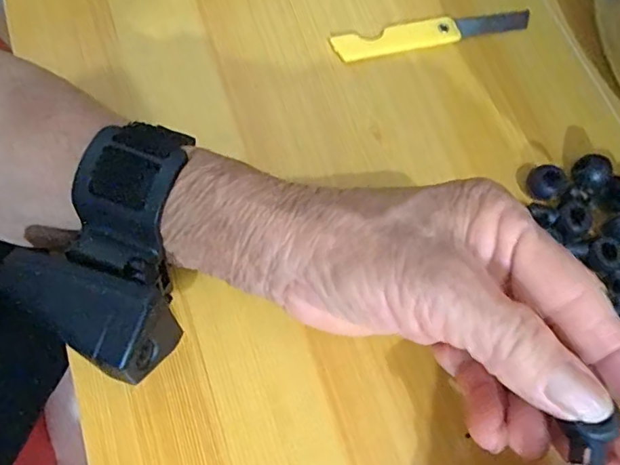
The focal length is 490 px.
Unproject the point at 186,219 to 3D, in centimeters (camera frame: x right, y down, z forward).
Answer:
(-4.5, -0.5, 18.1)

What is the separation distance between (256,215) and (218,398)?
89 millimetres

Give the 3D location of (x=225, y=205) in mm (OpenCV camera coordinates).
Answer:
(-30, -10, 175)

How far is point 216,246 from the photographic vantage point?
0.180 m

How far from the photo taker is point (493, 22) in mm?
283

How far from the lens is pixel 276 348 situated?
0.721ft

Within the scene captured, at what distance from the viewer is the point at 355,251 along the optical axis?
0.508 feet

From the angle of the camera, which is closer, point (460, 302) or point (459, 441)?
point (460, 302)

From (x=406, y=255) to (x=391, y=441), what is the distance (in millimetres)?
99

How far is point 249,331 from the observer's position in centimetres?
22.1

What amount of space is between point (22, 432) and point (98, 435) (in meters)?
0.208

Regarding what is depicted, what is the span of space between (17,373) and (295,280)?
0.296 metres

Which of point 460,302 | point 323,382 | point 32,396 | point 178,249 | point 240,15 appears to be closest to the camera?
point 460,302

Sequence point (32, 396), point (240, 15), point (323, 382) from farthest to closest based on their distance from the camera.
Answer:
point (32, 396) → point (240, 15) → point (323, 382)

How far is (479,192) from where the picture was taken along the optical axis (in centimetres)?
17.1

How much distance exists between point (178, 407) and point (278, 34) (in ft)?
0.652

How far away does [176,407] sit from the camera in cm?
20.8

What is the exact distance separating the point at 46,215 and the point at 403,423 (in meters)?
0.173

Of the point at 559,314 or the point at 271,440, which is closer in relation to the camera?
the point at 559,314

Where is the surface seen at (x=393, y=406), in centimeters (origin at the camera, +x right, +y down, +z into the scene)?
(3.6, 7.5, 21.3)

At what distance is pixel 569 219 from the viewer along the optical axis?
235 mm

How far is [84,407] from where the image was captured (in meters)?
0.205

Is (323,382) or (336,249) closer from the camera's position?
(336,249)
